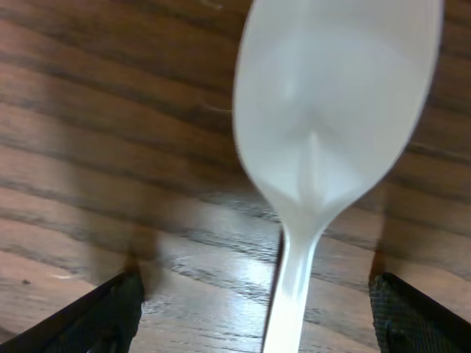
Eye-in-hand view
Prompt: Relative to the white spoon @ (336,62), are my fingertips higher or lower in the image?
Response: lower

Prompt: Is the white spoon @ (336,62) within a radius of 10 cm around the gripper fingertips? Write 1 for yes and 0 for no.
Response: 1

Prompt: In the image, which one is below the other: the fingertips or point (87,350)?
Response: point (87,350)

